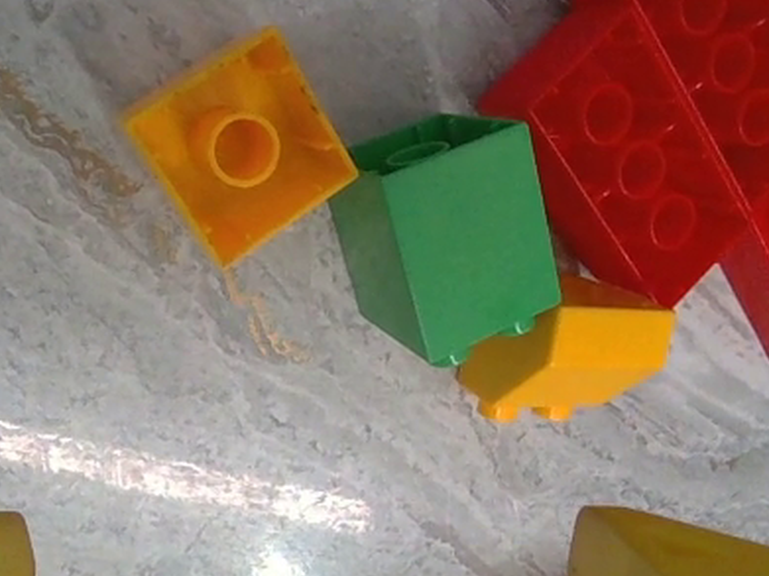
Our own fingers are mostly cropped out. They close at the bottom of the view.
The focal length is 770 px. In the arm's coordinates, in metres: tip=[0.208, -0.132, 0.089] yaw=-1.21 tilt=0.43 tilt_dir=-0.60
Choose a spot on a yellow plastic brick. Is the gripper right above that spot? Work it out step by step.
Yellow plastic brick: pixel (235, 134)
Going straight down, the gripper lands at: (169, 358)
Error right in the image ~ 0.010 m
Error up in the image ~ 0.047 m
Image right, in the arm's axes = (cos(yaw), sin(yaw)) = (cos(-1.21), sin(-1.21)) = (0.353, -0.936)
Image up, in the arm's axes = (-sin(yaw), cos(yaw)) = (0.936, 0.353)
Move = error right * image right + error up * image up = 0.010 * (0.353, -0.936) + 0.047 * (0.936, 0.353) = (0.048, 0.007) m
New position = tip + move = (0.208, -0.132) + (0.048, 0.007) = (0.256, -0.125) m
Length of the move = sqrt(0.048**2 + 0.007**2) = 0.049 m
Lined up (within 0.02 m)? 0.049 >= 0.02, so no
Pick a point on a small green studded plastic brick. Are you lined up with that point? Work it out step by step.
Small green studded plastic brick: pixel (441, 223)
Going straight down, the gripper lands at: (169, 358)
Error right in the image ~ 0.045 m
Error up in the image ~ 0.031 m
Image right, in the arm's axes = (cos(yaw), sin(yaw)) = (cos(-1.21), sin(-1.21)) = (0.353, -0.936)
Image up, in the arm's axes = (-sin(yaw), cos(yaw)) = (0.936, 0.353)
Move = error right * image right + error up * image up = 0.045 * (0.353, -0.936) + 0.031 * (0.936, 0.353) = (0.045, -0.031) m
New position = tip + move = (0.208, -0.132) + (0.045, -0.031) = (0.253, -0.163) m
Length of the move = sqrt(0.045**2 + (-0.031)**2) = 0.055 m
Lined up (within 0.02 m)? 0.055 >= 0.02, so no
